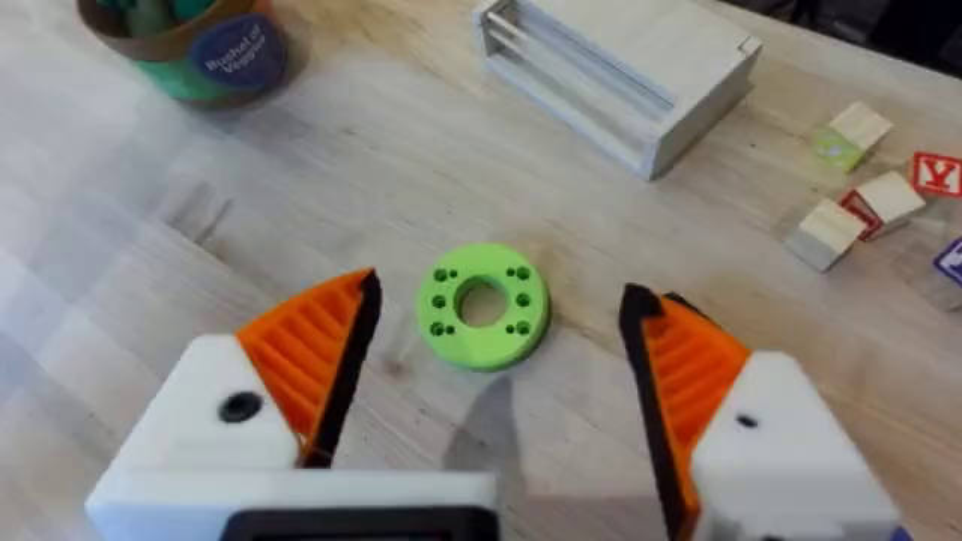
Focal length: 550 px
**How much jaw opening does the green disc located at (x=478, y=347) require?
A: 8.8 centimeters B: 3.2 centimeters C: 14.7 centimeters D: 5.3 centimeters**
A

